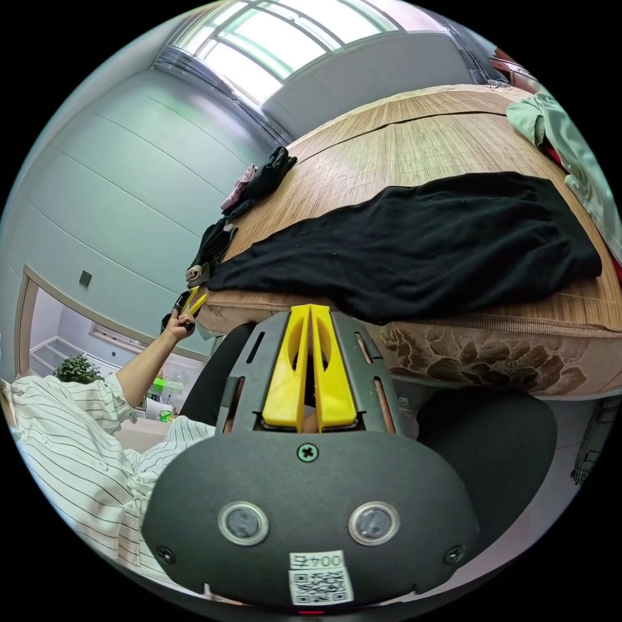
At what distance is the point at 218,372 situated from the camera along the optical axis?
387 mm

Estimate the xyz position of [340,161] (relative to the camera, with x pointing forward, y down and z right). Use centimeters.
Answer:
(53.1, -58.3, 11.0)

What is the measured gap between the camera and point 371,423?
57mm

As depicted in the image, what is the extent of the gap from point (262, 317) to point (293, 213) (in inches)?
14.38

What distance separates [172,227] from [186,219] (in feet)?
0.550

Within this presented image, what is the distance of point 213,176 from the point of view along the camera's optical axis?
1.574 metres

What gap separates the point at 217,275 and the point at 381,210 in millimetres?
716

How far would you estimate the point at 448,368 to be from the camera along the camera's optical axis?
21.5cm

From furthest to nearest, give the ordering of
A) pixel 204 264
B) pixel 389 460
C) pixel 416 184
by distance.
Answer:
1. pixel 204 264
2. pixel 416 184
3. pixel 389 460

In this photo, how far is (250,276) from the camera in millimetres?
498

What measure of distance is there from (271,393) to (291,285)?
300 mm

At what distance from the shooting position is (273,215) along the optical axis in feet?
2.154

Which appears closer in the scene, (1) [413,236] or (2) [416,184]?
(1) [413,236]

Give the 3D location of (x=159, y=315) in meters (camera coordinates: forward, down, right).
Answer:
(1.424, -0.003, -1.510)

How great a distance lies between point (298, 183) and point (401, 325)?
75.4 centimetres

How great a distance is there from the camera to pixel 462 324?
16.8 cm

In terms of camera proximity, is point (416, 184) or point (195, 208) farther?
point (195, 208)

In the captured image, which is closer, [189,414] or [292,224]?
[189,414]

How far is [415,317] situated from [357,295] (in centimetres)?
8.2

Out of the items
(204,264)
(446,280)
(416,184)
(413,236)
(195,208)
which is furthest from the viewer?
(195,208)

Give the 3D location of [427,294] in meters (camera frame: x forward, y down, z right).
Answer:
(0.187, -0.025, 0.137)

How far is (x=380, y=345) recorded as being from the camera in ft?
0.890

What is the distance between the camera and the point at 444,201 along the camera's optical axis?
0.218m
